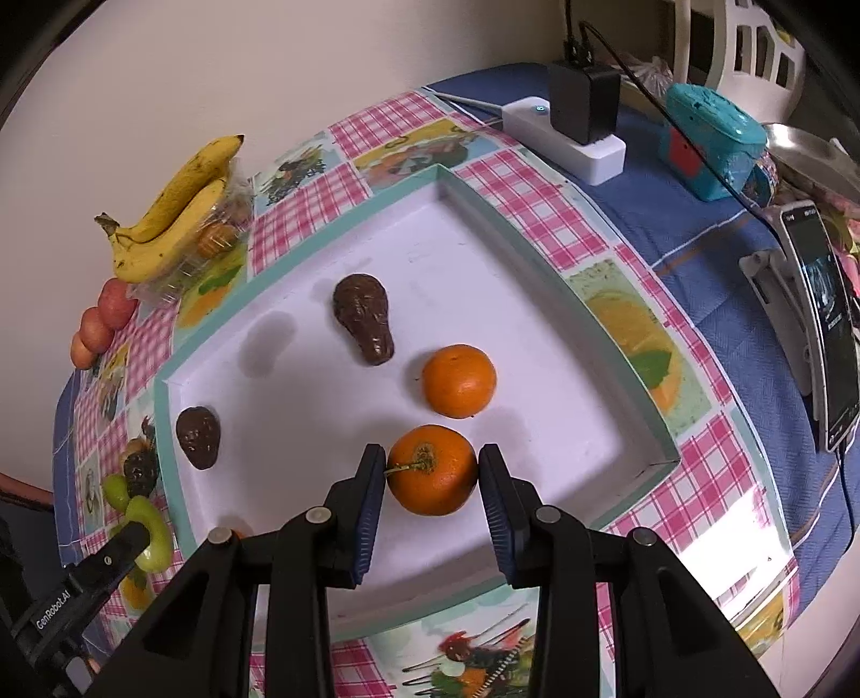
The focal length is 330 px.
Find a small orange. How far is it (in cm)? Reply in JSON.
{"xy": [458, 376], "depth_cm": 14.8}
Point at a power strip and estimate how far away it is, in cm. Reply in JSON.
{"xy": [598, 161], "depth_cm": 18.9}
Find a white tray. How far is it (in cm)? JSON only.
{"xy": [294, 396], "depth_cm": 20.4}
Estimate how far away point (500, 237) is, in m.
0.19
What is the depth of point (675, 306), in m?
0.16
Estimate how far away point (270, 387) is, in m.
0.21
